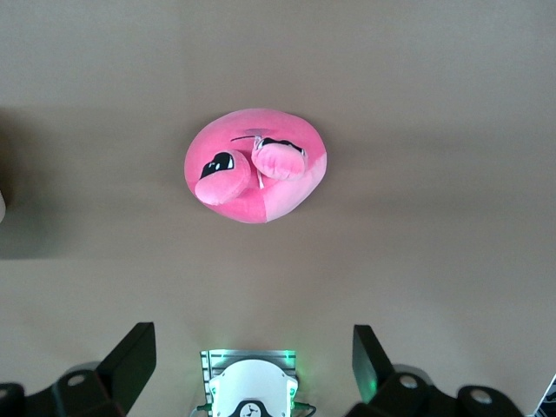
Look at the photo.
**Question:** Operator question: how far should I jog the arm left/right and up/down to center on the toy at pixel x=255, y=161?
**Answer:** Correction is 0.5 inches left and 3.5 inches up.

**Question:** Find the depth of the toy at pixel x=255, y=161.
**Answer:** It's 13.3 inches away.

